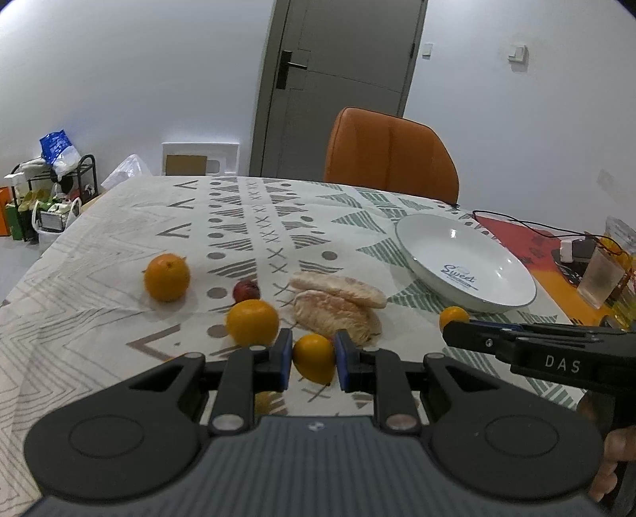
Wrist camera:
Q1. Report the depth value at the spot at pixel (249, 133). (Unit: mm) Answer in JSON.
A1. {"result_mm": 1537}

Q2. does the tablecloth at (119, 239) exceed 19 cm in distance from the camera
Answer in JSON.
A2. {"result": true}

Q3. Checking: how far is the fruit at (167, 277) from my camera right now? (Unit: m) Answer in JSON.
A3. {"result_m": 0.22}

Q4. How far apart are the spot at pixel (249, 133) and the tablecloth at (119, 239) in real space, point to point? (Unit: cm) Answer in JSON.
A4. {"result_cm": 145}

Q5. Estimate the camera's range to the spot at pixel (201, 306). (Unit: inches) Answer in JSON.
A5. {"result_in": 9}

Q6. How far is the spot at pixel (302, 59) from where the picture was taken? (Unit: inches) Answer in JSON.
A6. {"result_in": 53}

